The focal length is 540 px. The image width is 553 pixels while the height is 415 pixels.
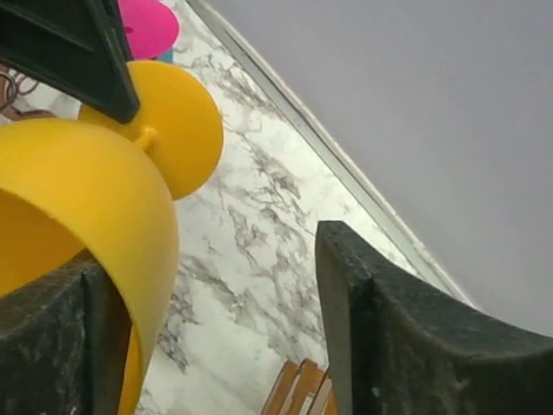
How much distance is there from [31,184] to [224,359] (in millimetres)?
534

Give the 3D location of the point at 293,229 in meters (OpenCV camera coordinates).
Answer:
(0.021, 0.028, 0.728)

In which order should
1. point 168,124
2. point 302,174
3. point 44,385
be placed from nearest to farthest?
point 44,385
point 168,124
point 302,174

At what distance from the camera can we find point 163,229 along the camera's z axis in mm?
158

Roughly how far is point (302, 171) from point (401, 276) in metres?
0.682

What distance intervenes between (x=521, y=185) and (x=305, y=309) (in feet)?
0.937

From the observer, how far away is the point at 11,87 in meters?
0.446

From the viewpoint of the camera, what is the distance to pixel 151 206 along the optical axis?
15.3 centimetres

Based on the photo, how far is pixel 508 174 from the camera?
61.3cm

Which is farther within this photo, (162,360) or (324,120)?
(324,120)

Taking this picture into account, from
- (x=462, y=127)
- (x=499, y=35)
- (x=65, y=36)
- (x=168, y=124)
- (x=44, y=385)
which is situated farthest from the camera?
(x=462, y=127)

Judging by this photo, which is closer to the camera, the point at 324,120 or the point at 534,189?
the point at 534,189

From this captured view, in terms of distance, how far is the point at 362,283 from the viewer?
0.100m

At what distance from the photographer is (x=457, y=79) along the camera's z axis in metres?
0.608

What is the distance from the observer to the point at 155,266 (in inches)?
5.68

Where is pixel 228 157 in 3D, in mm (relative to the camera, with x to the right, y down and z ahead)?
(-68, -71, 763)

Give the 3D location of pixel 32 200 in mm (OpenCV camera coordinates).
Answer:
(-51, -1, 111)

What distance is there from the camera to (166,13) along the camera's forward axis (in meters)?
0.400

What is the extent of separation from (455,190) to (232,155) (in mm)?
302

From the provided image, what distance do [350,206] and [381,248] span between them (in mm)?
72

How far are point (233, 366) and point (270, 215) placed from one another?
203 mm

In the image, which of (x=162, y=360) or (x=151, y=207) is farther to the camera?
(x=162, y=360)

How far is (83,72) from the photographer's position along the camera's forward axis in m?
0.247
